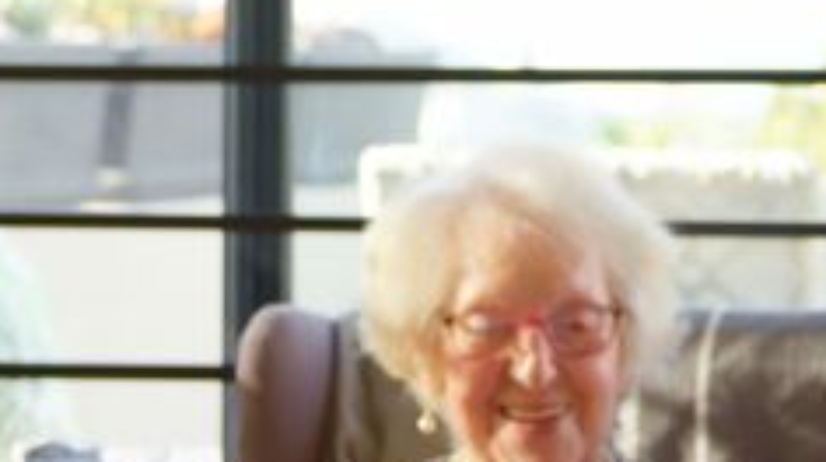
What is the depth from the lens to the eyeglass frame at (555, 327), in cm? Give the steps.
Edge pixels: (443, 341), (619, 324)
True span parallel to the image plane ≈ 17.6 cm
Span in pixels = sqrt((619 - 443)^2 + (341 - 324)^2) = 177 px
Focal length ≈ 2840 px
Depth = focal length * true span / span in pixels = 2840 * 17.6 / 177 = 282.4 cm
